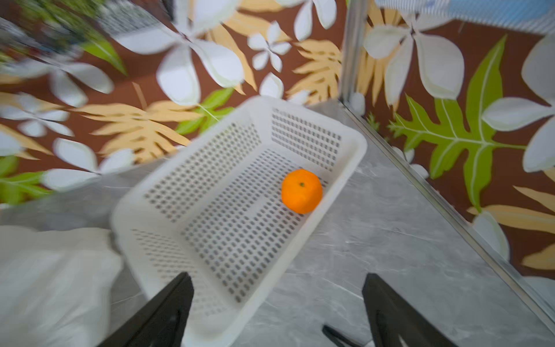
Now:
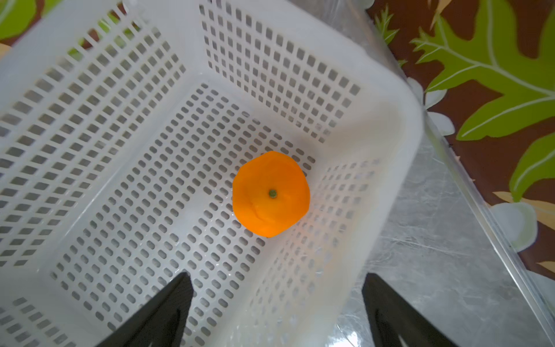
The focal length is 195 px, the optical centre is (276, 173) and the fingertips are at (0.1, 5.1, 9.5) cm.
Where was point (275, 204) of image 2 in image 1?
[303, 189]
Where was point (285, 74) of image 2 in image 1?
[308, 137]
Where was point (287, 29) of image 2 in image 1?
[308, 118]
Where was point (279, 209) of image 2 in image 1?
[305, 191]
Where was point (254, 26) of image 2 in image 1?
[295, 119]
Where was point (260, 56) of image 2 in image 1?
[297, 131]
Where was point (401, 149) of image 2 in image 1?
[358, 155]
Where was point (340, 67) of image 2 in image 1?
[331, 129]
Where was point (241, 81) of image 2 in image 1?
[287, 144]
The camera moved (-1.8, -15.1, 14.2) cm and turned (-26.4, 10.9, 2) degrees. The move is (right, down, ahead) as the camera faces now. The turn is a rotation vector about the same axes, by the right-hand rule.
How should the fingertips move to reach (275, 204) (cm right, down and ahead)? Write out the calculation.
Same point in image 1: (303, 189)
Lens distortion: small
Without the rotation = (303, 189) rotated by (26.4, -10.9, -2) degrees = (265, 95)
Parallax in y = 95 - 204 = -109 px
Pixels from centre = 95 - 173 = -78 px
Depth = (focal length · move down - pixels from centre · move ahead) / parallax = (195 · (-15.1) - (-78) · 14.2) / (-109) = (-2944.5 - (-1107.6)) / (-109) = -1836.9 / (-109) = 16.9 cm
Right of the camera ≈ -0.1 cm
Down from the camera ≈ 2.5 cm
From the fingertips = (right, down, depth) - fingertips = (-0.1, 2.5, 16.9) - (0.1, 5.1, 9.5) = (-0.2, -2.6, 7.4) cm
Between the fingers? no
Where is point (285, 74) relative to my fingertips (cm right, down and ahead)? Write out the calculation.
Same point in image 1: (308, 137)
Lens distortion: small
Without the rotation = (308, 137) rotated by (26.4, -10.9, -2) degrees = (270, 27)
Parallax in y = 27 - 74 = -47 px
Pixels from centre = 27 - 173 = -146 px
Depth = (focal length · move down - pixels from centre · move ahead) / parallax = (195 · (-15.1) - (-146) · 14.2) / (-47) = (-2944.5 - (-2073.2)) / (-47) = -871.3 / (-47) = 18.5 cm
Right of the camera ≈ 0.9 cm
Down from the camera ≈ -8.8 cm
From the fingertips = (right, down, depth) - fingertips = (0.9, -8.8, 18.5) - (0.1, 5.1, 9.5) = (0.8, -13.9, 9.0) cm
Between the fingers? no
